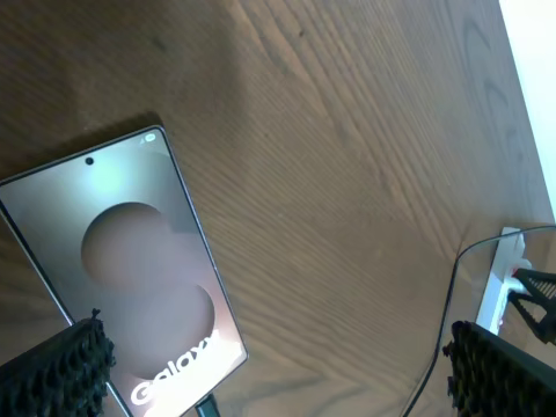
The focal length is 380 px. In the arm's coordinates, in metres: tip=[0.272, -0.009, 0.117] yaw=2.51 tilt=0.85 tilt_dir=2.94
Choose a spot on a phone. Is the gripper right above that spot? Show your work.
Phone: pixel (96, 209)
Spot straight below the gripper: (106, 254)
Offset right in the image ≈ -0.003 m
Offset up in the image ≈ 0.021 m
Image right, in the arm's axes = (cos(yaw), sin(yaw)) = (cos(2.51), sin(2.51)) = (-0.807, 0.590)
Image up, in the arm's axes = (-sin(yaw), cos(yaw)) = (-0.590, -0.807)
Move = offset right × image right + offset up × image up = -0.003 × (-0.807, 0.590) + 0.021 × (-0.590, -0.807) = (-0.010, -0.019) m
Goal = tip + move = (0.272, -0.009) + (-0.010, -0.019) = (0.262, -0.028) m
Length of the move = √((-0.010)² + (-0.019)²) = 0.021 m
Lined up (within 0.02 m)? 0.021 ≥ 0.02, so no
